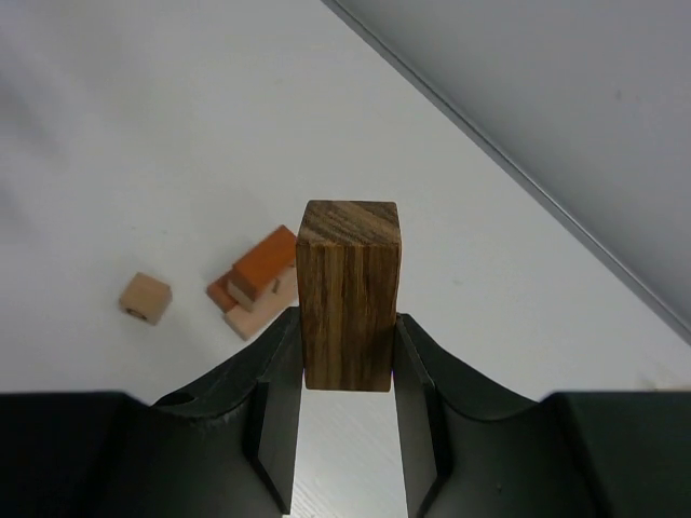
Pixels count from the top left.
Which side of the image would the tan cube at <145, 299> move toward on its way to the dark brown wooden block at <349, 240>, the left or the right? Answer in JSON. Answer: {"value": "right"}
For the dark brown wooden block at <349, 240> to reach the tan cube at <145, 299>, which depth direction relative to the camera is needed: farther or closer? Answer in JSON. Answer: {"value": "farther"}
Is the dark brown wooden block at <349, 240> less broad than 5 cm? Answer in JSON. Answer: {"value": true}
